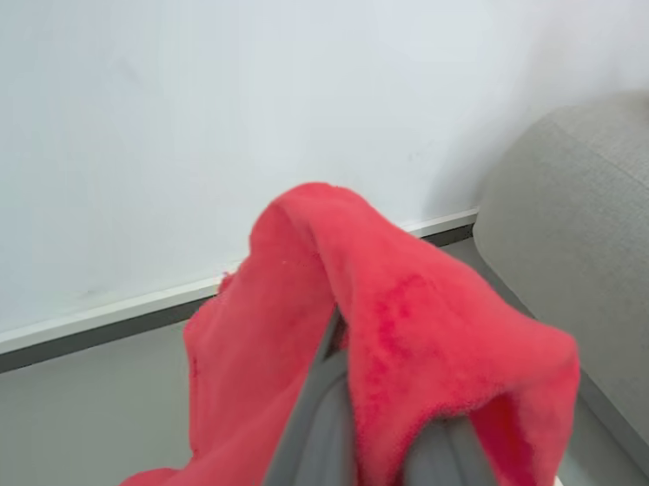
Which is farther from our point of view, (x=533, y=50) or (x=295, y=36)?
(x=533, y=50)

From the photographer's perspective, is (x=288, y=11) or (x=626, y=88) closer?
(x=288, y=11)

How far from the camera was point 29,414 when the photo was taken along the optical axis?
1.857 ft

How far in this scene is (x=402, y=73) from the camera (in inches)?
21.84

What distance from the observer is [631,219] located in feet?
1.355

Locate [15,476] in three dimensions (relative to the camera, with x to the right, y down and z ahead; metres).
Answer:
(-0.365, 0.276, 0.508)

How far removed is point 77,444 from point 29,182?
322 millimetres

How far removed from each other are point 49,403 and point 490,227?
2.149ft

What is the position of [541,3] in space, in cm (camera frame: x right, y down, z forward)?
(29.6, -33.0, 55.8)

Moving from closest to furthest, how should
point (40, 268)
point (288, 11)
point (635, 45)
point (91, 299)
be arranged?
point (288, 11), point (40, 268), point (91, 299), point (635, 45)

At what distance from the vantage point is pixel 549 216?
1.636 feet

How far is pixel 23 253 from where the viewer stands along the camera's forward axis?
52.2cm

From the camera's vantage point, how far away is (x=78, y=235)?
21.01 inches

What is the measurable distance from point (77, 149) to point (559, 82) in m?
0.691

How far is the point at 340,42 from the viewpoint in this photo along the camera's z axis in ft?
1.642

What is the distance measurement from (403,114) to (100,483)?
1.987ft

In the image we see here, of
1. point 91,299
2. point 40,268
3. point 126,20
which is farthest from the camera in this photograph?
point 91,299

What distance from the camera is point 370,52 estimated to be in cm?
52.2

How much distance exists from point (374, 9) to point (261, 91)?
0.160 metres

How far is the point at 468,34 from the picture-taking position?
1.808 feet

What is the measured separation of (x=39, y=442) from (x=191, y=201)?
35.5cm

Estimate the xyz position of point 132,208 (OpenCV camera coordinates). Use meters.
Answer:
(-0.232, -0.041, 0.539)

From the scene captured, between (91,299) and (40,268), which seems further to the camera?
(91,299)
